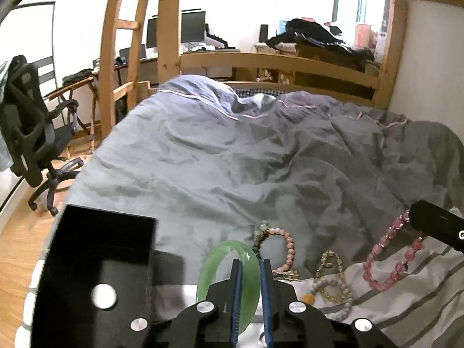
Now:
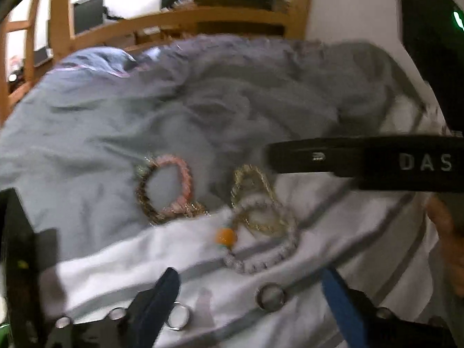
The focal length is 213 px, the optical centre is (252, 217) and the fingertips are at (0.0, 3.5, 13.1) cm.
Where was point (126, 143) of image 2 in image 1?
[245, 205]
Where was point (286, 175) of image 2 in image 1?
[354, 265]
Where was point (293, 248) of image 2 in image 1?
[346, 315]
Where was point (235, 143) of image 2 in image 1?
[326, 229]
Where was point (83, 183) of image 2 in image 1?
[206, 226]
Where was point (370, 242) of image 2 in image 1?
[393, 321]
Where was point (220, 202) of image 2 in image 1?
[309, 275]
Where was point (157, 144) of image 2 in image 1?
[270, 214]
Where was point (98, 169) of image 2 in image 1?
[221, 219]
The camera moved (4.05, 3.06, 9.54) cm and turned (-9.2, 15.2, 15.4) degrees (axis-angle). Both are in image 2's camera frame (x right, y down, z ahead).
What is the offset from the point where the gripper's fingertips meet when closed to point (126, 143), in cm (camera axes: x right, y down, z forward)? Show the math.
In image 1: (245, 205)
Lens distortion: too large to triangulate
Depth by eye ≈ 19.2 cm
Right of the camera ≈ -13.7 cm
Down from the camera ≈ -8.0 cm
From the fingertips = (right, down, depth) − fingertips = (-13.7, -8.0, 19.2) − (0.0, 3.5, 13.1) = (-13.7, -11.5, 6.1) cm
Would closing now pinch that exact spot? no
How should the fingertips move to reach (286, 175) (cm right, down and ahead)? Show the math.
In image 1: (354, 265)
Lens distortion: too large to triangulate
Depth by eye ≈ 19.1 cm
Right of the camera = (x − centre x) × depth / focal length = (286 − 252) × 19.1 / 213 = 3.0 cm
Down from the camera = (y − centre y) × depth / focal length = (175 − 217) × 19.1 / 213 = -3.8 cm
From the fingertips = (right, down, depth) − fingertips = (3.0, -3.8, 19.1) − (0.0, 3.5, 13.1) = (3.0, -7.3, 6.0) cm
Would closing now pinch that exact spot? no
